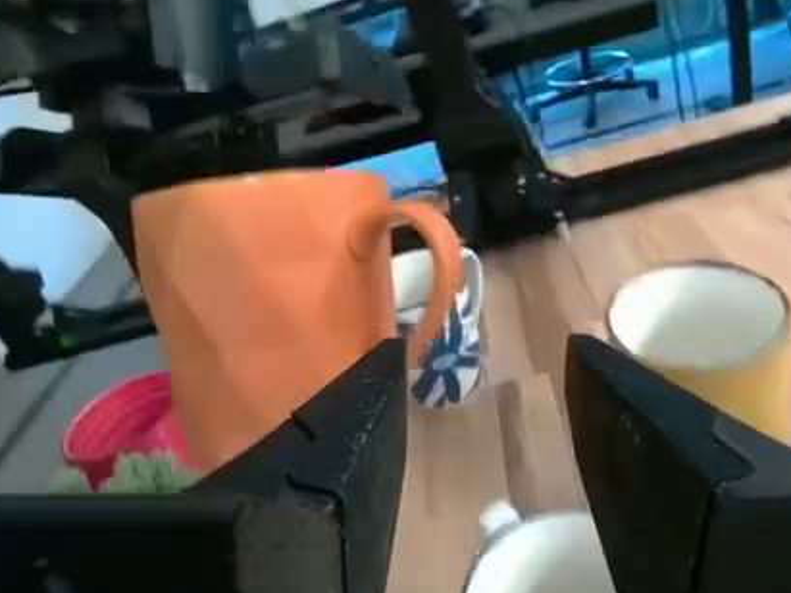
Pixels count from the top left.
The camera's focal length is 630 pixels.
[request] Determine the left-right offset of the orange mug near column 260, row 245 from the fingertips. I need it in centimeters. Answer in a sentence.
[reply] The horizontal offset in the image from the tool tip to the orange mug near column 260, row 245 is 5.9 centimeters to the left.
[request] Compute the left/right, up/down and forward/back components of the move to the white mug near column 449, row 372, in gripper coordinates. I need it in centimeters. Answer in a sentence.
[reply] The fingertips will meet the white mug near column 449, row 372 after a gripper-frame move of 0.4 centimeters to the right, 19.4 centimeters down and 31.7 centimeters forward.
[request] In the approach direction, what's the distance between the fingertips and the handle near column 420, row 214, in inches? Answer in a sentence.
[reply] The forward distance from the fingertips along the gripper's pointing direction to the handle near column 420, row 214 is 3.4 inches.
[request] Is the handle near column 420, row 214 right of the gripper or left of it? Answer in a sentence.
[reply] The lateral correction needed for the handle near column 420, row 214 is to the left.
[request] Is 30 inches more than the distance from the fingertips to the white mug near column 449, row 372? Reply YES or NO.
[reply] YES
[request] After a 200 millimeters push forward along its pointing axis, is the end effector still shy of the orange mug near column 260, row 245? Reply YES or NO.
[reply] NO
